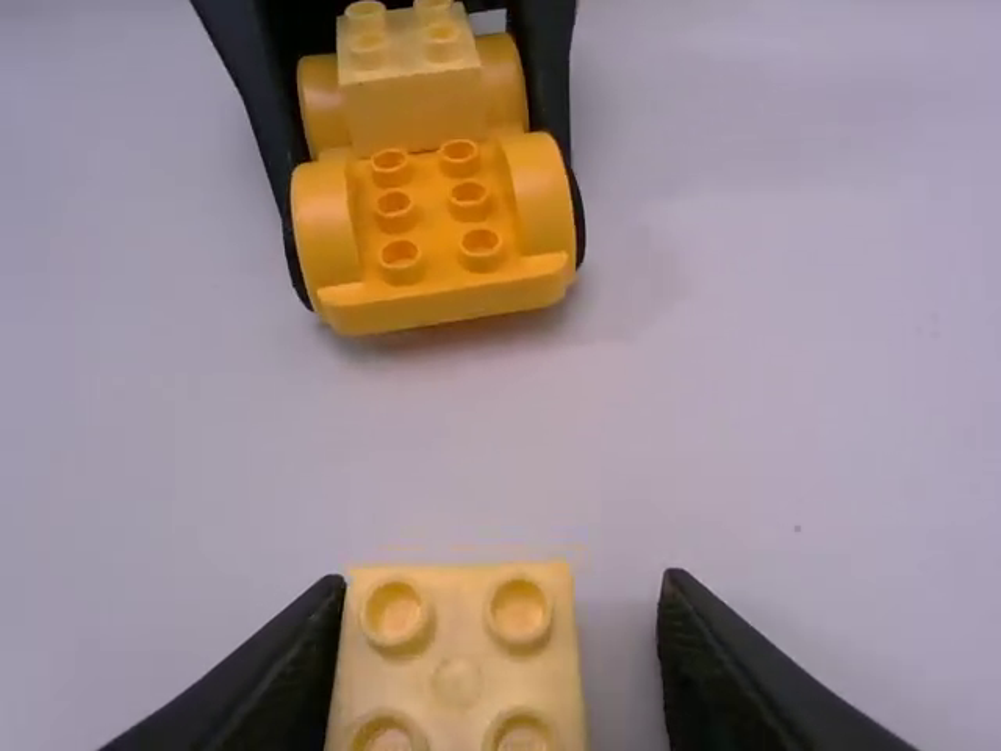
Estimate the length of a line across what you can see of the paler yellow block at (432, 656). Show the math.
Actual size ≈ 3.1 cm
Edge pixels: (338, 656), (577, 656)
Apparent size = 577 - 338 = 239 px
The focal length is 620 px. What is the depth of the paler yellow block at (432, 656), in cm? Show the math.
Depth = focal length × actual size / apparent size = 620 × 3.1 / 239 = 8.0 cm
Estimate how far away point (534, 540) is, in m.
0.110
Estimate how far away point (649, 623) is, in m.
0.101
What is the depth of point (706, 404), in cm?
12.7
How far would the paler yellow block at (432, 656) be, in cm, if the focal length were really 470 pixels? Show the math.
Depth = focal length × actual size / apparent size = 470 × 3.1 / 239 = 6.1 cm
